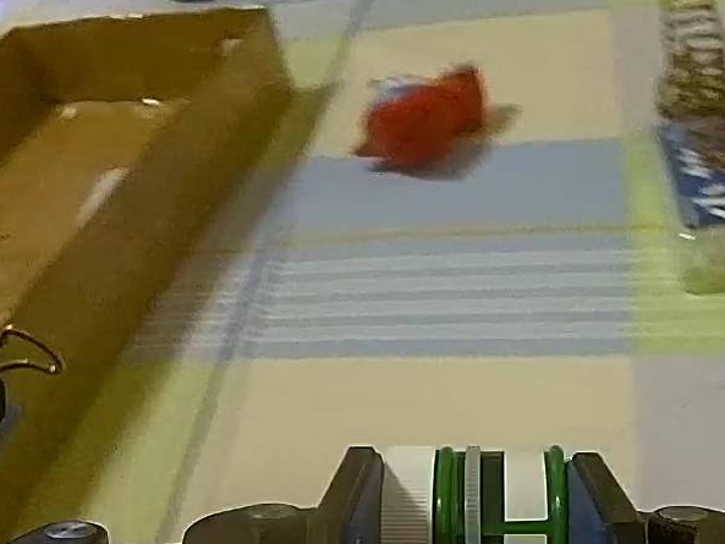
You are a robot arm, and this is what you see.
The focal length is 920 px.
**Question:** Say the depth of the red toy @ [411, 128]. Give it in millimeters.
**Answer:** around 441 millimeters

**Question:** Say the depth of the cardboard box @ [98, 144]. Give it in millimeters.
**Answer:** around 541 millimeters

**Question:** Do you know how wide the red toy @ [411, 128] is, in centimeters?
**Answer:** around 4.4 centimeters

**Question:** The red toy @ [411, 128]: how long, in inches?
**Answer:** around 2.6 inches

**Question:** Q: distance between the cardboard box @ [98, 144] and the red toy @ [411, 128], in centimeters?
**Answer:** around 22.9 centimeters

